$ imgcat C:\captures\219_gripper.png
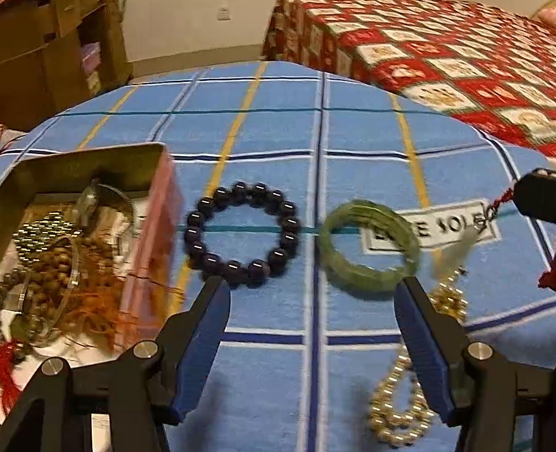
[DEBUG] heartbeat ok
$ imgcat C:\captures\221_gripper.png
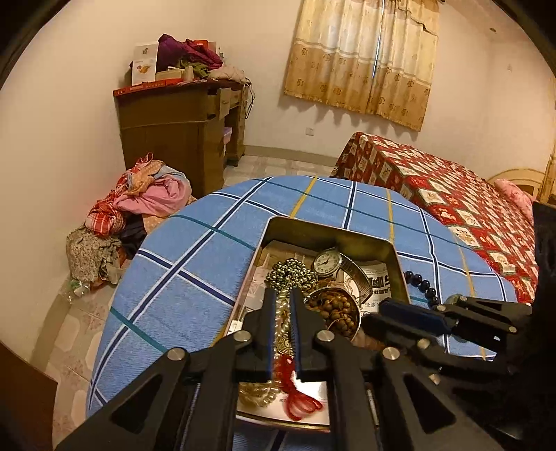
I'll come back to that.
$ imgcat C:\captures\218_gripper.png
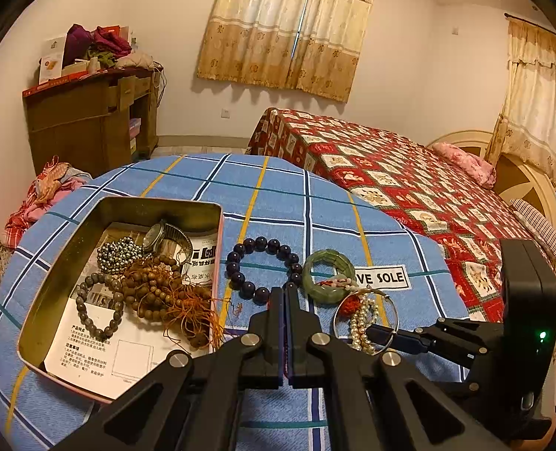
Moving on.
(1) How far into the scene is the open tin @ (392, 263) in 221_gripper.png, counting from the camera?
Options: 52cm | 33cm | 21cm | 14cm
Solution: 21cm
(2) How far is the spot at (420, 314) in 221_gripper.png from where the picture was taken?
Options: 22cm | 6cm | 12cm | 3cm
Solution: 12cm
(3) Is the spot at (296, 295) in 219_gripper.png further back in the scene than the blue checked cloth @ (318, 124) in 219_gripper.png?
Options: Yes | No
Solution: No
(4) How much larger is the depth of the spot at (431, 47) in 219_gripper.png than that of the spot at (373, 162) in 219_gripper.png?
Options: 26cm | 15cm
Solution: 26cm
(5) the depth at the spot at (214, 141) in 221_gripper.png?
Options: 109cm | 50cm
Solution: 109cm
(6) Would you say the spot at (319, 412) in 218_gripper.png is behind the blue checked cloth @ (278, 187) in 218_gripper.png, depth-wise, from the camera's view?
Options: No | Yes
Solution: No
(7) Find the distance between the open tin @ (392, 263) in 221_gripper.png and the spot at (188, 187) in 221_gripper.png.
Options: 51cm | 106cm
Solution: 106cm
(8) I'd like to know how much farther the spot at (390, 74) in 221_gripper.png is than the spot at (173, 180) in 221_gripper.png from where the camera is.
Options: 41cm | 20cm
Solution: 41cm
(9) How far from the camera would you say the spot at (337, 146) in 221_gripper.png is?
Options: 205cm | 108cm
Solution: 205cm
